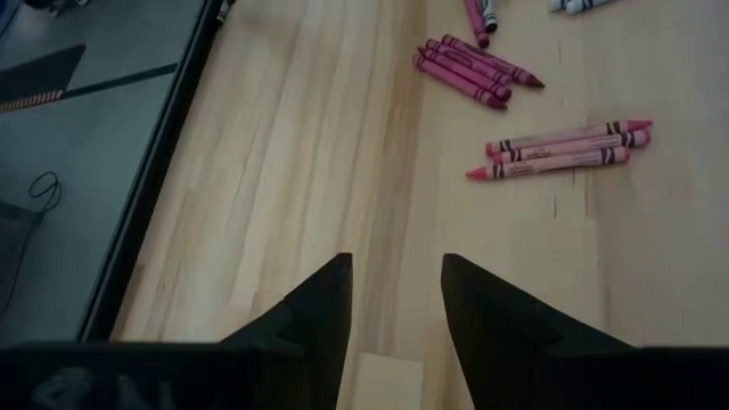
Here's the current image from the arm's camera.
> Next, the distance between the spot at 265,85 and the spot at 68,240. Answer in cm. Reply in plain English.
As the crow flies, the spot at 265,85 to the spot at 68,240 is 215 cm.
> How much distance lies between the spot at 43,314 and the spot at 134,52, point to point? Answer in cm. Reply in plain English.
A straight line from the spot at 43,314 to the spot at 134,52 would be 166 cm long.
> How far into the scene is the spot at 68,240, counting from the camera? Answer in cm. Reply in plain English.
The distance between the lens and the spot at 68,240 is 192 cm.
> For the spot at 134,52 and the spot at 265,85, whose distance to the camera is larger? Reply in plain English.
Given the spot at 134,52 and the spot at 265,85, the farther one from the lens is the spot at 134,52.
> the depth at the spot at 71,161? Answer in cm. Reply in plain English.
Along the camera's viewing axis, the spot at 71,161 is 222 cm out.
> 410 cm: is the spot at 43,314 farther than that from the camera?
No
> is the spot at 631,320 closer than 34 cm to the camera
Yes
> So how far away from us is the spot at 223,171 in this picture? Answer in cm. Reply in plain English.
The camera is separated from the spot at 223,171 by 35 cm.
